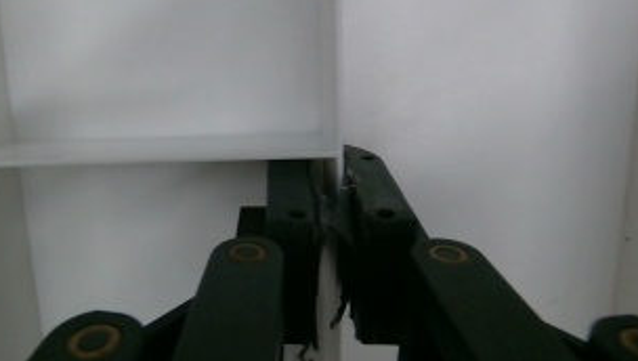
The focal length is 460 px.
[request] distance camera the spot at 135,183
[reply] approximately 121 mm
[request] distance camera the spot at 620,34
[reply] approximately 128 mm
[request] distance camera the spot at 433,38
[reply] approximately 122 mm
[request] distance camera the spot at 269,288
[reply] approximately 63 mm
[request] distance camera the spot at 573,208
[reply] approximately 138 mm
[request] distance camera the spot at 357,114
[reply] approximately 125 mm
